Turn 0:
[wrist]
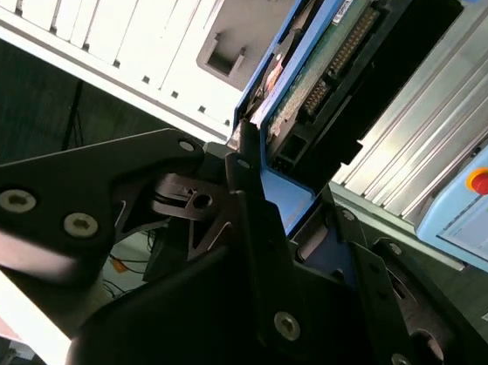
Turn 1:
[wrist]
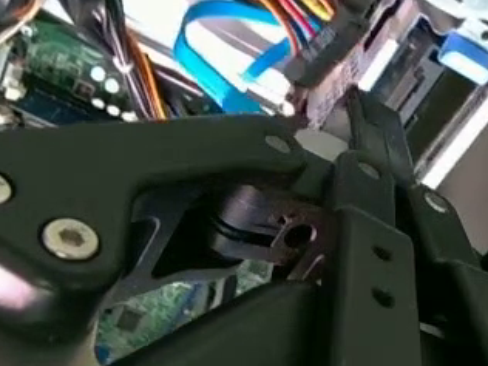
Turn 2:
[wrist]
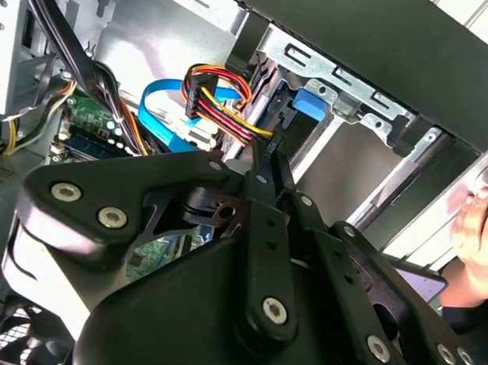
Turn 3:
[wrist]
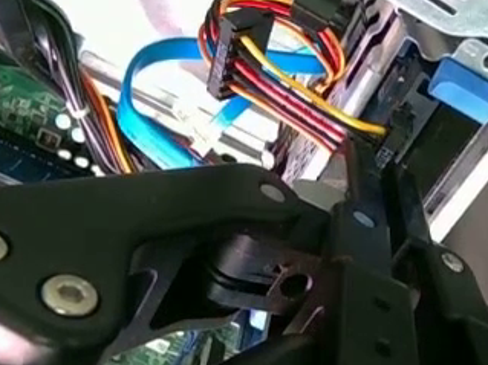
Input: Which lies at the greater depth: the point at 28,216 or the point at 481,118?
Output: point at 481,118
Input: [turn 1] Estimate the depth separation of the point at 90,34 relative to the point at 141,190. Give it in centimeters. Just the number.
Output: 18.8
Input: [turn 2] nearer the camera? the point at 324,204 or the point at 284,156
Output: point at 284,156
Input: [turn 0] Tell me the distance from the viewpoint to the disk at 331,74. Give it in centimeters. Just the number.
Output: 12.5
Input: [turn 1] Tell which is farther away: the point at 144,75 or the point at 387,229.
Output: point at 144,75
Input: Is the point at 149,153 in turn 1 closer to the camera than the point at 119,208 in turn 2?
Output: no
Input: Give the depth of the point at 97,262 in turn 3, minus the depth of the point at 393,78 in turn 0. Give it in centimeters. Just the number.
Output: -3.9
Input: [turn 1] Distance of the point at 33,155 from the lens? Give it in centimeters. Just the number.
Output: 8.7
